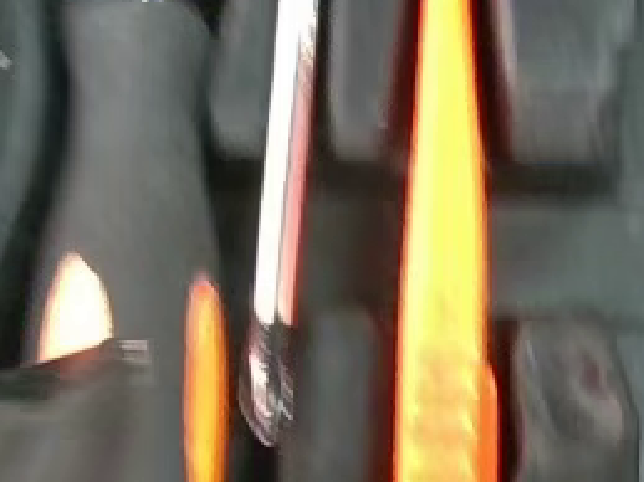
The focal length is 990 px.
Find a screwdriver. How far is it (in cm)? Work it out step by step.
Pixel: (446, 401)
Opposite edges: (400, 300), (487, 301)
Size in the image = √((487 − 400)² + (301 − 300)²) = 87 px
True size ≈ 1.1 cm
Depth = focal length × true size ÷ size in the image = 990 × 1.1 ÷ 87 = 12.5 cm
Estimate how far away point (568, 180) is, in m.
0.14
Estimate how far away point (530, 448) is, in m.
0.12
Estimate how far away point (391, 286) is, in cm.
13.8
